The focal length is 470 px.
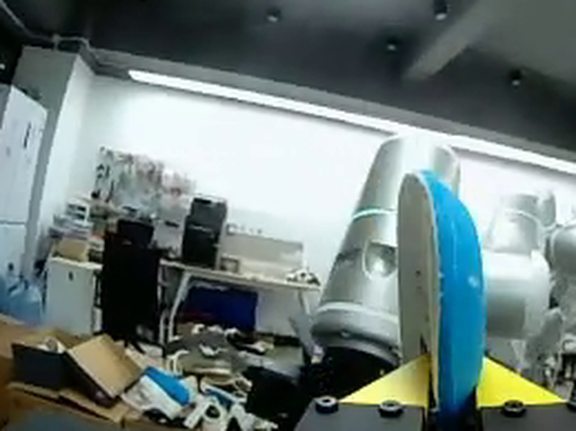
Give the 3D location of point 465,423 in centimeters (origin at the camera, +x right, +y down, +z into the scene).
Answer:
(3.5, 4.5, 8.9)

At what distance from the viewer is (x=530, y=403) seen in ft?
0.26

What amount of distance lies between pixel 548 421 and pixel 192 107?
5273 mm

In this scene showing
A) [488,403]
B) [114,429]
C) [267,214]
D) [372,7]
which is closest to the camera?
[488,403]

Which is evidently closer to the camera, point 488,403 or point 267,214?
point 488,403

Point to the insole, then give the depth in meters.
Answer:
(452, 292), 0.093 meters

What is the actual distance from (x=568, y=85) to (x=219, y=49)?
3907 millimetres

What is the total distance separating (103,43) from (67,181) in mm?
1467

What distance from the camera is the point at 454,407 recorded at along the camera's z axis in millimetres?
91

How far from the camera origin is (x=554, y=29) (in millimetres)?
3576

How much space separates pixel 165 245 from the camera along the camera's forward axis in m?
4.88

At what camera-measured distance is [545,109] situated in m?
4.73

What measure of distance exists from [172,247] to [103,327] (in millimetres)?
1432

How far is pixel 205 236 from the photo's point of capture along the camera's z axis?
4.66 meters

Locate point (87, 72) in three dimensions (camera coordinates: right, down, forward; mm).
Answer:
(-2381, -1496, 4837)

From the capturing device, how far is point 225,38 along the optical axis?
464.1 centimetres

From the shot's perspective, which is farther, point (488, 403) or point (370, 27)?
point (370, 27)

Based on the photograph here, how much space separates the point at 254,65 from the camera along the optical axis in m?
4.65
